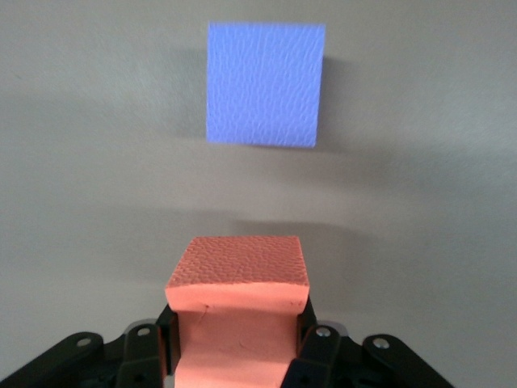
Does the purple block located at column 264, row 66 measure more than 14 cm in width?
No
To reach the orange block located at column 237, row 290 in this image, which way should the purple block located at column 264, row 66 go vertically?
down
